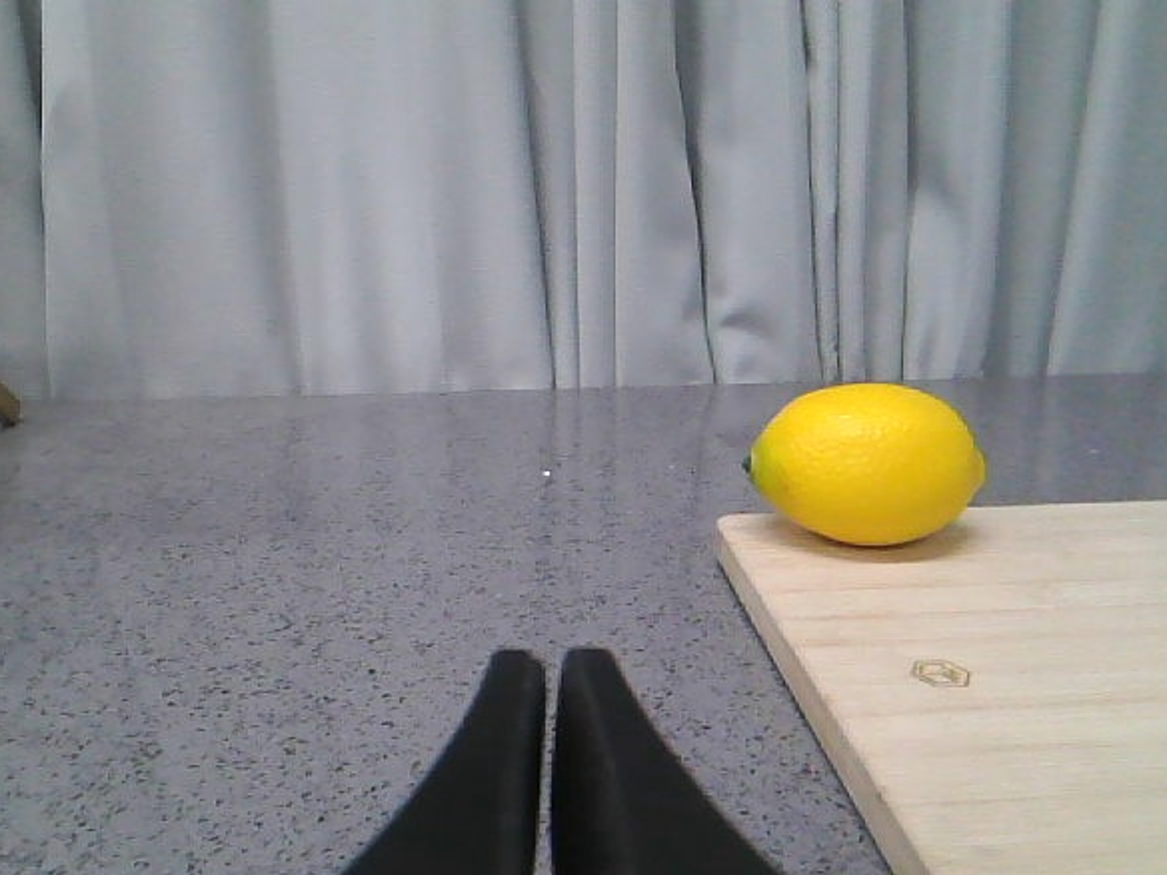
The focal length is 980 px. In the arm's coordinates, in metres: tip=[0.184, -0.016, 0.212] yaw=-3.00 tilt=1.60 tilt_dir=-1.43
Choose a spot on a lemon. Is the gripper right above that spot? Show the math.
Lemon: at (874, 464)
Going straight down, the gripper lands: below the image
Offset right in the image ≈ 0.125 m
Offset up in the image ≈ 0.243 m
Image right, in the arm's axes = (cos(yaw), sin(yaw)) = (cos(-3.00), sin(-3.00)) = (-0.990, -0.141)
Image up, in the arm's axes = (-sin(yaw), cos(yaw)) = (0.141, -0.990)
Move = offset right * image right + offset up * image up = 0.125 * (-0.990, -0.141) + 0.243 * (0.141, -0.990) = (-0.089, -0.258) m
New position = tip + move = (0.184, -0.016) + (-0.089, -0.258) = (0.095, -0.274) m
Length of the move = sqrt((-0.089)^2 + (-0.258)^2) = 0.273 m
Lined up (within 0.02 m)? 0.273 >= 0.02, so no
